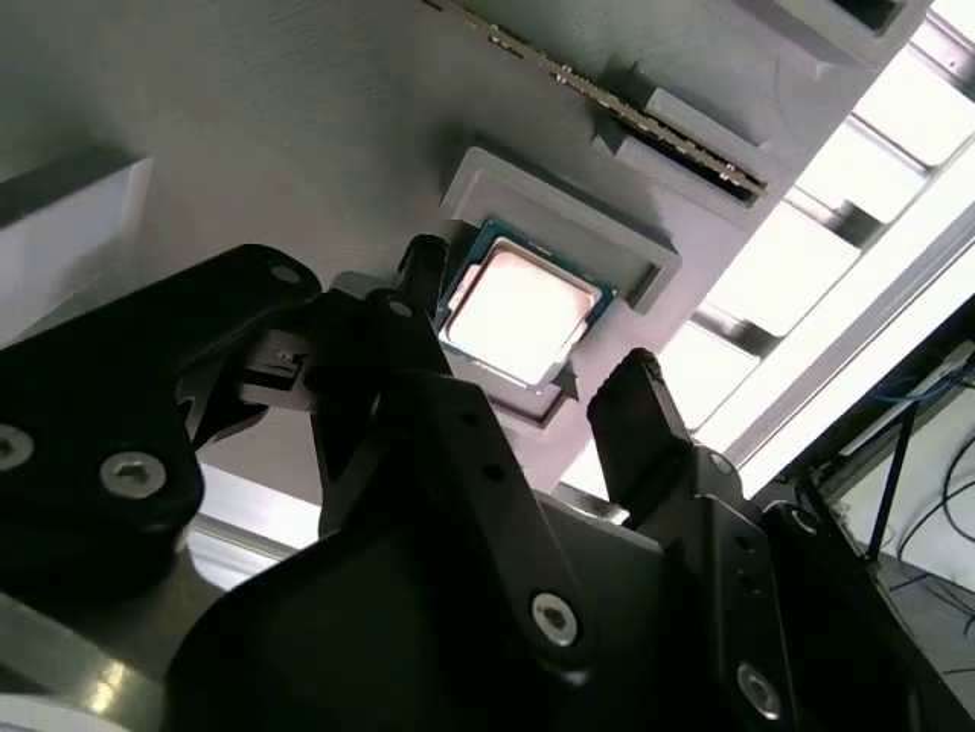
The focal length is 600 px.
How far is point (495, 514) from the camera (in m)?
0.07
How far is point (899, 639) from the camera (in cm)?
8.8
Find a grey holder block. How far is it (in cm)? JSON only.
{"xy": [628, 258], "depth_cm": 14.6}
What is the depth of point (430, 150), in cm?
14.3
